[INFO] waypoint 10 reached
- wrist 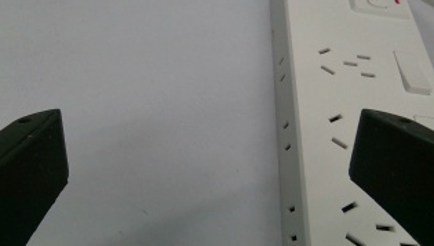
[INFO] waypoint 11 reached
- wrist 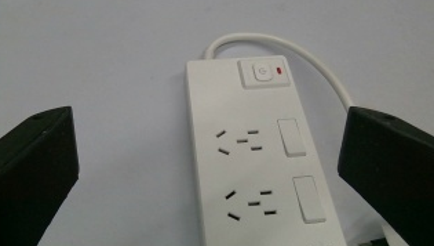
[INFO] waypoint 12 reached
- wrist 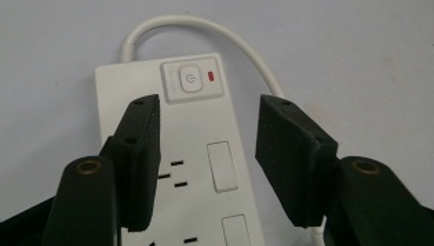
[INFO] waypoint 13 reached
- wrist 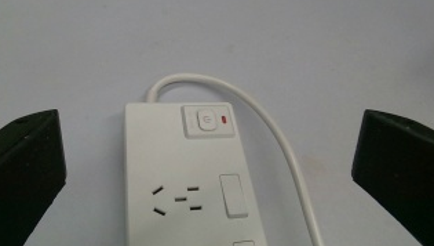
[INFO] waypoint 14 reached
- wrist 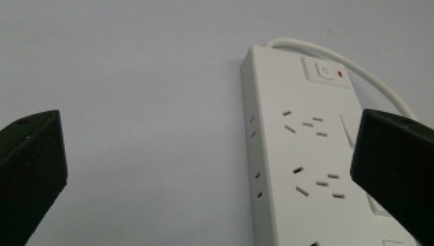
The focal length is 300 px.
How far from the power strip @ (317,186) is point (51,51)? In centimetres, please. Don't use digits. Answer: twenty-one centimetres
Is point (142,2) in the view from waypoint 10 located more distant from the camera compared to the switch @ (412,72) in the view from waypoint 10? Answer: yes
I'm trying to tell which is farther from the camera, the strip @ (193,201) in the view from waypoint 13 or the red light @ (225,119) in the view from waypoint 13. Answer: the red light
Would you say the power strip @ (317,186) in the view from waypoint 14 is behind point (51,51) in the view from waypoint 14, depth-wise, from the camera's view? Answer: no
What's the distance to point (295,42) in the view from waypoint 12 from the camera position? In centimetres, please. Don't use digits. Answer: twenty-five centimetres
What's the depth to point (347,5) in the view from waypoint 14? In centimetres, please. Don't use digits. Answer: forty centimetres
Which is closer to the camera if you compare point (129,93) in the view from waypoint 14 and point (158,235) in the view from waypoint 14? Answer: point (158,235) in the view from waypoint 14
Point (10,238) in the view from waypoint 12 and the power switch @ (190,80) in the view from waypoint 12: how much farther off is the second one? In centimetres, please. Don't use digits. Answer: thirteen centimetres
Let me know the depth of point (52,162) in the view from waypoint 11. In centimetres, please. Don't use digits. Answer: eight centimetres
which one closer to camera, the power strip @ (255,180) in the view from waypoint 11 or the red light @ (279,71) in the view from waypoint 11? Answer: the power strip
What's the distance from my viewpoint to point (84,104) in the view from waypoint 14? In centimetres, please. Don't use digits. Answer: twenty centimetres
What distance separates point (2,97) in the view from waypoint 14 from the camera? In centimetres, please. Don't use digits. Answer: eighteen centimetres
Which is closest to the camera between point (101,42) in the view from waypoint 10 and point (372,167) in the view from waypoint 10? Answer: point (372,167) in the view from waypoint 10
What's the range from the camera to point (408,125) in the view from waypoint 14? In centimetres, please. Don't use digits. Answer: nine centimetres
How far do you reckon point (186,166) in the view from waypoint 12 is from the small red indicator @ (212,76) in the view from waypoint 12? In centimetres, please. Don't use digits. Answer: six centimetres
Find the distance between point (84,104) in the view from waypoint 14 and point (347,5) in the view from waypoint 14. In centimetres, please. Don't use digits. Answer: thirty-six centimetres
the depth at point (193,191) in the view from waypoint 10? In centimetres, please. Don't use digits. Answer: fifteen centimetres
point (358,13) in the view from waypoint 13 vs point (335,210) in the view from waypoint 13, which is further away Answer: point (358,13) in the view from waypoint 13
